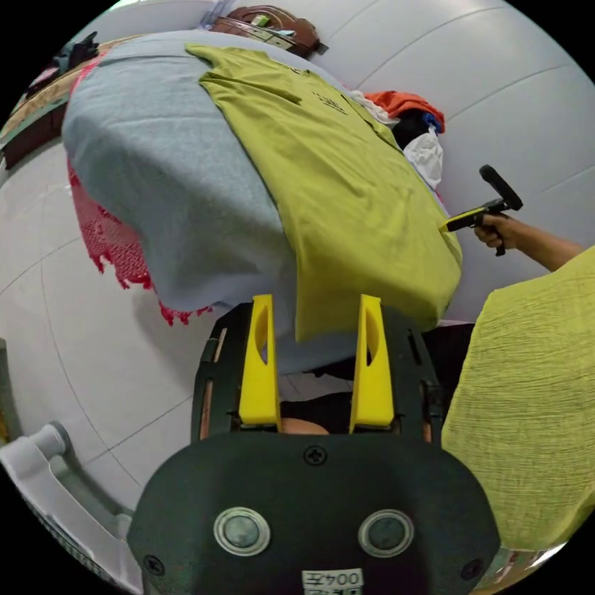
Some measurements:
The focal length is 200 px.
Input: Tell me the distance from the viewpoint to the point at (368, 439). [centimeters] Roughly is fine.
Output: The camera sees the point at (368, 439) at a depth of 5 cm.
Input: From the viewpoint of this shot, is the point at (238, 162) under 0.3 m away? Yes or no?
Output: yes
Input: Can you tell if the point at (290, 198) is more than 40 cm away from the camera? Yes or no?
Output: no
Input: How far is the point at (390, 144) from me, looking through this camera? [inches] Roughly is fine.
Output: In this image, the depth of the point at (390, 144) is roughly 22 in.
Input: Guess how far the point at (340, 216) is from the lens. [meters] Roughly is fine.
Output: The camera sees the point at (340, 216) at a depth of 0.20 m.
